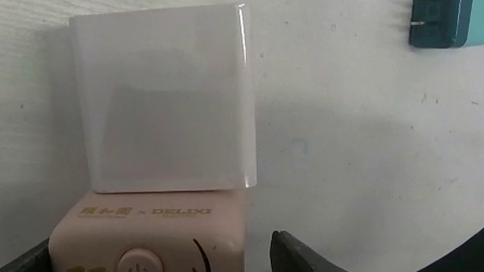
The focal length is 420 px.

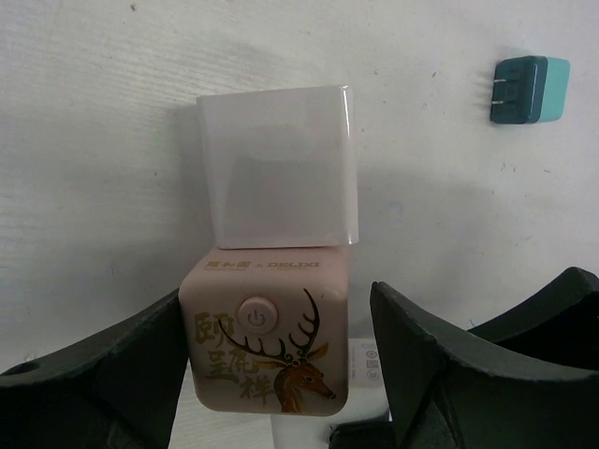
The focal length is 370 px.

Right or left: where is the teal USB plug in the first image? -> right
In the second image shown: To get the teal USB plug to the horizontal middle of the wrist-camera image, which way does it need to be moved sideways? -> left
